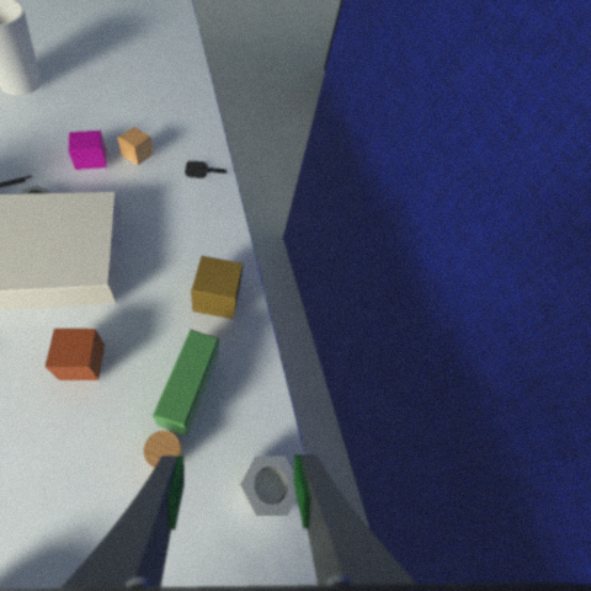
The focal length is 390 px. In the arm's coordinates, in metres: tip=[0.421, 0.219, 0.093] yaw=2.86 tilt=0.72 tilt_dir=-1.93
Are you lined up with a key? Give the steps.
Key: at (201, 169)
Where the gripper would land if lowered vertically: (223, 498)
Offset right in the picture ≈ -0.031 m
Offset up in the picture ≈ 0.346 m
Picture right, in the arm's axes = (cos(yaw), sin(yaw)) = (cos(2.86), sin(2.86)) = (-0.961, 0.278)
Picture up, in the arm's axes = (-sin(yaw), cos(yaw)) = (-0.278, -0.961)
Move = offset right × picture right + offset up × picture up = -0.031 × (-0.961, 0.278) + 0.346 × (-0.278, -0.961) = (-0.066, -0.341) m
New position = tip + move = (0.421, 0.219) + (-0.066, -0.341) = (0.355, -0.122) m
Length of the move = √((-0.066)² + (-0.341)²) = 0.347 m
Lined up (within 0.02 m)? 0.347 ≥ 0.02, so no
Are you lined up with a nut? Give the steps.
Nut: at (286, 478)
Where the gripper would land if lowered vertically: (223, 498)
Offset right in the picture ≈ 0.045 m
Offset up in the picture ≈ 0.012 m
Picture right, in the arm's axes = (cos(yaw), sin(yaw)) = (cos(2.86), sin(2.86)) = (-0.961, 0.278)
Picture up, in the arm's axes = (-sin(yaw), cos(yaw)) = (-0.278, -0.961)
Move = offset right × picture right + offset up × picture up = 0.045 × (-0.961, 0.278) + 0.012 × (-0.278, -0.961) = (-0.047, 0.001) m
New position = tip + move = (0.421, 0.219) + (-0.047, 0.001) = (0.374, 0.220) m
Length of the move = √((-0.047)² + 0.001²) = 0.047 m
Lined up (within 0.02 m)? 0.047 ≥ 0.02, so no
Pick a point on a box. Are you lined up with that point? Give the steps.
Box: at (32, 253)
Where the gripper would land if lowered vertically: (223, 498)
Offset right in the picture ≈ -0.174 m
Offset up in the picture ≈ 0.195 m
Picture right, in the arm's axes = (cos(yaw), sin(yaw)) = (cos(2.86), sin(2.86)) = (-0.961, 0.278)
Picture up, in the arm's axes = (-sin(yaw), cos(yaw)) = (-0.278, -0.961)
Move = offset right × picture right + offset up × picture up = -0.174 × (-0.961, 0.278) + 0.195 × (-0.278, -0.961) = (0.113, -0.236) m
New position = tip + move = (0.421, 0.219) + (0.113, -0.236) = (0.534, -0.017) m
Length of the move = √(0.113² + (-0.236)²) = 0.262 m
Lined up (within 0.02 m)? 0.262 ≥ 0.02, so no
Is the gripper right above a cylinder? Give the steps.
Cylinder: at (161, 446)
Where the gripper would land if lowered vertically: (223, 498)
Offset right in the picture ≈ -0.045 m
Offset up in the picture ≈ 0.033 m
Picture right, in the arm's axes = (cos(yaw), sin(yaw)) = (cos(2.86), sin(2.86)) = (-0.961, 0.278)
Picture up, in the arm's axes = (-sin(yaw), cos(yaw)) = (-0.278, -0.961)
Move = offset right × picture right + offset up × picture up = -0.045 × (-0.961, 0.278) + 0.033 × (-0.278, -0.961) = (0.034, -0.044) m
New position = tip + move = (0.421, 0.219) + (0.034, -0.044) = (0.455, 0.175) m
Length of the move = √(0.034² + (-0.044)²) = 0.056 m
Lined up (within 0.02 m)? 0.056 ≥ 0.02, so no
